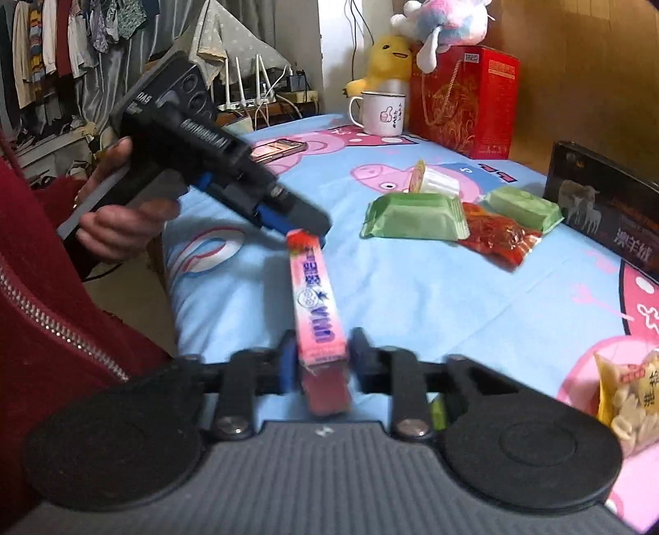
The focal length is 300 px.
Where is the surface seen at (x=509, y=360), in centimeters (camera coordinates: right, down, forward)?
(10.4, 5.4, 14.1)

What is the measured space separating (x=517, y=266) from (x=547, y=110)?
1.312 feet

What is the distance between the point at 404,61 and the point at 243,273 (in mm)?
565

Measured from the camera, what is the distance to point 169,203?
21.1 cm

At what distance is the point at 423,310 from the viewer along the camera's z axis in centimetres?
18.1

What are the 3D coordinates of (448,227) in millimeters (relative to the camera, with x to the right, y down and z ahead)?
(102, -30, 231)

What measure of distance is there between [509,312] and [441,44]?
0.49 m

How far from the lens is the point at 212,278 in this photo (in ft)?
0.72

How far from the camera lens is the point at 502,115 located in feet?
1.35

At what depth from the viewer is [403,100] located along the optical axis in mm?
522

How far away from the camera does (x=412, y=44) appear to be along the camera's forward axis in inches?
19.40

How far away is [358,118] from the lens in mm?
602

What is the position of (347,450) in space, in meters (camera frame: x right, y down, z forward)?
(0.005, 0.035, 0.050)

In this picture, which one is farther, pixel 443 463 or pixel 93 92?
pixel 93 92

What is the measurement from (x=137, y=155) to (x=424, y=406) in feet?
0.78

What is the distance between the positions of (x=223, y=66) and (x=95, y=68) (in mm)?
1374

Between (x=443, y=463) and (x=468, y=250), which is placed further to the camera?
(x=468, y=250)

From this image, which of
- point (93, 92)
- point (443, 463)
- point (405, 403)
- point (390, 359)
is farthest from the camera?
point (93, 92)

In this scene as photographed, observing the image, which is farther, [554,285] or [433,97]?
[433,97]

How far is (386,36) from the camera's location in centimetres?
52.7

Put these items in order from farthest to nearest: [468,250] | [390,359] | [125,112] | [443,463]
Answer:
1. [468,250]
2. [125,112]
3. [390,359]
4. [443,463]

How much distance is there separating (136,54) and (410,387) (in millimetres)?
2178

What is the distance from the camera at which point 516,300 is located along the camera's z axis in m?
0.18
